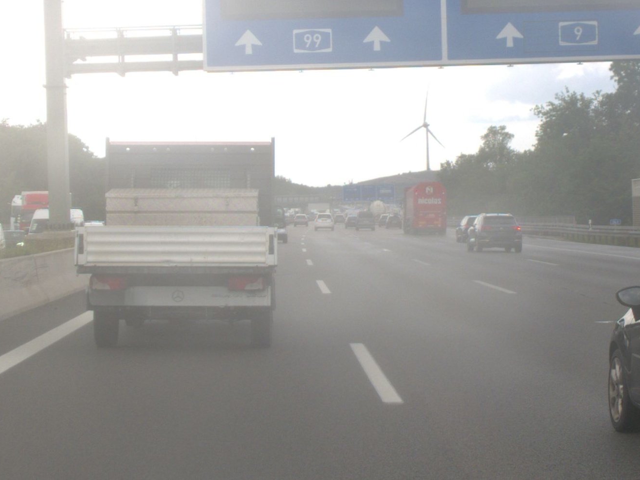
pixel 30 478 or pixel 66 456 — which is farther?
pixel 66 456

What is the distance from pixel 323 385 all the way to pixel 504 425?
2988mm

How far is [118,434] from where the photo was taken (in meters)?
11.5

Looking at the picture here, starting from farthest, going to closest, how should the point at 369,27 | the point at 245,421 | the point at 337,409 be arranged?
the point at 369,27 → the point at 337,409 → the point at 245,421

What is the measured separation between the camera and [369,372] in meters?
16.1

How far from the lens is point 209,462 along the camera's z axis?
10176 mm

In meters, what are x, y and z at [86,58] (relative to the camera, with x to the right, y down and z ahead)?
(-6.59, -5.09, 46.78)

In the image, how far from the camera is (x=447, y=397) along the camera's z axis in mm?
13983

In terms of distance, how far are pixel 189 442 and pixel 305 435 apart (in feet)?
3.49

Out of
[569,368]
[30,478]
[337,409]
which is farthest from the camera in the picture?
[569,368]

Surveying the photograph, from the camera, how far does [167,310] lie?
1582cm

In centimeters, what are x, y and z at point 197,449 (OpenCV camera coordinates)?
(-79, 134, 1073)

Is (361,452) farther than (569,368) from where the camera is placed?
No

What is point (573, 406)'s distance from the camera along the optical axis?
13266 mm

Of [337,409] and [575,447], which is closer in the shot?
[575,447]

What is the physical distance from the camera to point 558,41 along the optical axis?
4541 cm

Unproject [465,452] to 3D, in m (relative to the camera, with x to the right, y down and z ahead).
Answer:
(0.94, 1.37, 10.81)

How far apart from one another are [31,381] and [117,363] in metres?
1.03

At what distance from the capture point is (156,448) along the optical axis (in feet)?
35.4

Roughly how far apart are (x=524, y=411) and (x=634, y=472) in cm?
301

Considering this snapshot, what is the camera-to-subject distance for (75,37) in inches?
1842

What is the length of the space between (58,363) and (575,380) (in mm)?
5195

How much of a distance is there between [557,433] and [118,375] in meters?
5.36
